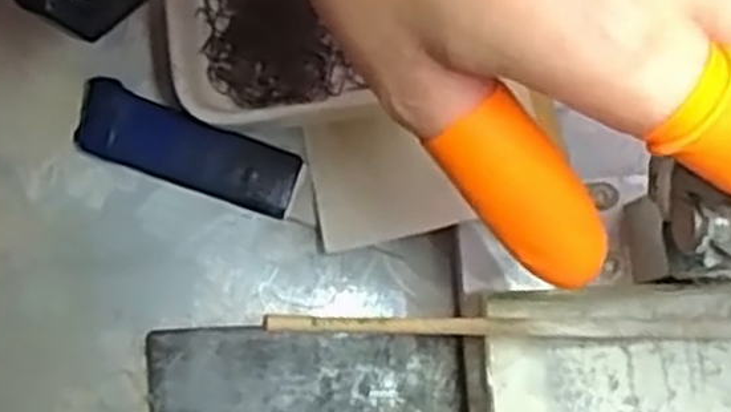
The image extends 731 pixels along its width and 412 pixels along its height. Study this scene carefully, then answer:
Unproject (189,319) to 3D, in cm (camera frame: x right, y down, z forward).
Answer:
(-5.6, 3.6, 31.2)

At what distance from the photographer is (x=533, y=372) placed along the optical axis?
0.295 metres

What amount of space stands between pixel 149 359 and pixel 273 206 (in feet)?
0.206

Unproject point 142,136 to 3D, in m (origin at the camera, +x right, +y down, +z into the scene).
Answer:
(-0.072, -0.023, 0.316)

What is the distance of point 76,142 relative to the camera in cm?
31.9

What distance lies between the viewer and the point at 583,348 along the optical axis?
0.975ft

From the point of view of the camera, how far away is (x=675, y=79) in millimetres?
155

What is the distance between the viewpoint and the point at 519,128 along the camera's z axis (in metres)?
0.187

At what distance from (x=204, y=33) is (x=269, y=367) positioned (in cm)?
11.0

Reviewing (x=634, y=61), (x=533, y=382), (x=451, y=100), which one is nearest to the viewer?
(x=634, y=61)

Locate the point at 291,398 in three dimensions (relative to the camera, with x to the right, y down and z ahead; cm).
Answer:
(-2.4, 6.1, 30.8)

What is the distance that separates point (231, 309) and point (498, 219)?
0.142 meters

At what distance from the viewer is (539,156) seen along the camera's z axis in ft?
0.615

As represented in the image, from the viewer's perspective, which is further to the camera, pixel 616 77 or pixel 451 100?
pixel 451 100

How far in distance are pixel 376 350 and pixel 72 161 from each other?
0.382 feet

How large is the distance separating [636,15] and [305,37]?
0.184m

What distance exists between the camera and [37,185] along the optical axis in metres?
0.317

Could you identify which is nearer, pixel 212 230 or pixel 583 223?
pixel 583 223

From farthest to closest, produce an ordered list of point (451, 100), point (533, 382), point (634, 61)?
point (533, 382) > point (451, 100) > point (634, 61)

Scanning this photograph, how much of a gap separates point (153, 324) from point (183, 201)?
0.041 metres

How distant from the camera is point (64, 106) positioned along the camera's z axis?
0.321 meters

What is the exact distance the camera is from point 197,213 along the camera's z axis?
12.62 inches
